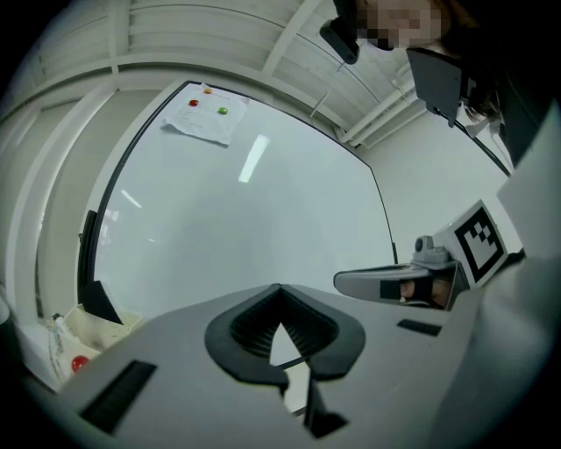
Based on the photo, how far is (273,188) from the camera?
0.344 m

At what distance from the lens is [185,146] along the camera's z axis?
0.835ft

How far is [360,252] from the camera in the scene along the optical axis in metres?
0.471

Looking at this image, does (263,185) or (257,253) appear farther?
(263,185)

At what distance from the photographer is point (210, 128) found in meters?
0.300

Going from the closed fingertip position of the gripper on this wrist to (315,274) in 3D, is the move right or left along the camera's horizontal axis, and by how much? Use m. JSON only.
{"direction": "right", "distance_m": 0.086}

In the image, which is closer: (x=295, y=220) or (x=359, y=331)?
(x=359, y=331)

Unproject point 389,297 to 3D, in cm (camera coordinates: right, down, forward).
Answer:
(10.6, 7.2, 9.6)

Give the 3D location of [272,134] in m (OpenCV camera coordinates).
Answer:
(-0.028, -0.310, 0.410)

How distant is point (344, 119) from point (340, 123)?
83 millimetres

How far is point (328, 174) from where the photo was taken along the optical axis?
0.501 m

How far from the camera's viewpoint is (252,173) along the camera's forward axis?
32.5cm

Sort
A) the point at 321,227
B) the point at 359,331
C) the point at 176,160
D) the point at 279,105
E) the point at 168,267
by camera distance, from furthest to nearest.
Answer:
1. the point at 279,105
2. the point at 321,227
3. the point at 176,160
4. the point at 168,267
5. the point at 359,331

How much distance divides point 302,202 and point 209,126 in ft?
1.154

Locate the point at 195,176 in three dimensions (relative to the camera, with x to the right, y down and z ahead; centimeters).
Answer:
(-18.7, -10.2, 25.2)

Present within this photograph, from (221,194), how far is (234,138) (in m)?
0.189

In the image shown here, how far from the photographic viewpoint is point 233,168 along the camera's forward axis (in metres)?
0.304

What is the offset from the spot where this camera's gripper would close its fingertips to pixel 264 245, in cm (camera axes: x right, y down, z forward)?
(-4.3, -0.3, 17.9)

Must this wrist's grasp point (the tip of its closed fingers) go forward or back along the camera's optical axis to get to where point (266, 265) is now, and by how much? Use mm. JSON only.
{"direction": "forward", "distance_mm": 168}

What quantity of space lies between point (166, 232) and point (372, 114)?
6.403ft

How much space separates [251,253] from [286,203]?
0.532 feet

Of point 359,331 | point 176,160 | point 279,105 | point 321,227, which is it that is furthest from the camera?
point 279,105

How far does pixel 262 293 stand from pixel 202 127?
424 mm

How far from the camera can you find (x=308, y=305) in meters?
0.072

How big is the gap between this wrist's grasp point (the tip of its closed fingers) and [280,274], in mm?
189

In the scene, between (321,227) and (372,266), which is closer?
(321,227)

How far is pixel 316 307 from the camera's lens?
6.9 cm
